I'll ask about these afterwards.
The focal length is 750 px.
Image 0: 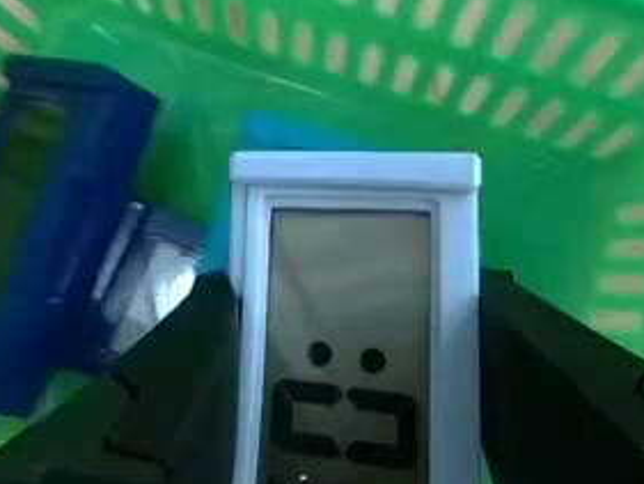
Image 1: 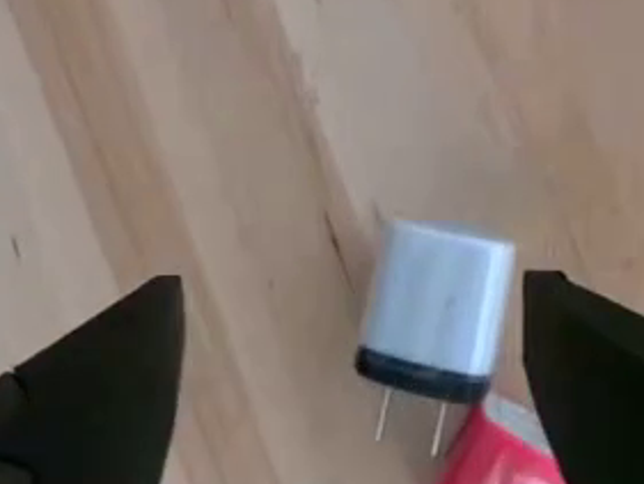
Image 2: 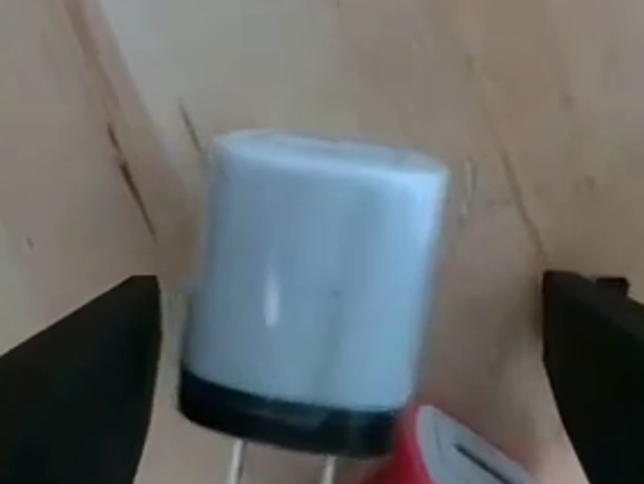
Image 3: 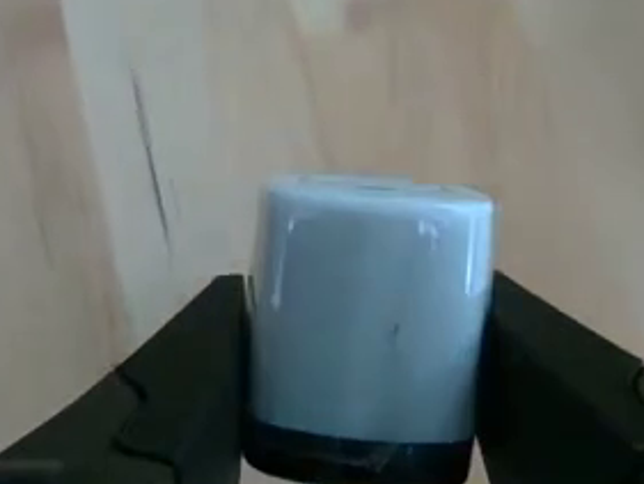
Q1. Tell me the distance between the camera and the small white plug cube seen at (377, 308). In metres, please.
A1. ~0.090 m.

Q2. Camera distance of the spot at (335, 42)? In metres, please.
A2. ~0.153 m.

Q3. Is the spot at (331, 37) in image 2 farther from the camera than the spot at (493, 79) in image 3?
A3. No.

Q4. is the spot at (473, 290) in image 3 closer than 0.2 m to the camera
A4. Yes.

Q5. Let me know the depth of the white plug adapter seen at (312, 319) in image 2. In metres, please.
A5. ~0.092 m.

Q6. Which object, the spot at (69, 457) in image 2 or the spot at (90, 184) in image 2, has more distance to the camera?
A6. The spot at (90, 184) in image 2.

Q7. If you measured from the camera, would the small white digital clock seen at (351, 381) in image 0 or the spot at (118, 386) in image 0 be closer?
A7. The spot at (118, 386) in image 0.

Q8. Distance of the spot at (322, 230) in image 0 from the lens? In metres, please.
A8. ~0.106 m.

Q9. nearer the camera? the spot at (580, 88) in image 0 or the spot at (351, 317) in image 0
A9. The spot at (351, 317) in image 0.

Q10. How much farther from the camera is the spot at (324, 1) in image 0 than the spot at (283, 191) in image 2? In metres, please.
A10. 0.037 m.

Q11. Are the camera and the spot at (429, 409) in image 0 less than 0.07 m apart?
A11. No.

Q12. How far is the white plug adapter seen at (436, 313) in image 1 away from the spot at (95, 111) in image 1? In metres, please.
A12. ~0.116 m.

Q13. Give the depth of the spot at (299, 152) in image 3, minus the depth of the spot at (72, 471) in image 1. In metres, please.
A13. 0.083 m.

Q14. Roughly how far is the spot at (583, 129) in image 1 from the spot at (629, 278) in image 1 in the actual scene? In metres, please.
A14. ~0.036 m.

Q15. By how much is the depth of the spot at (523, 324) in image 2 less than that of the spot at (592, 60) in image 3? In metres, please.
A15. 0.034 m.

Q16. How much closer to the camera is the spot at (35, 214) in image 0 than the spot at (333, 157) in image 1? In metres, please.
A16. 0.061 m.

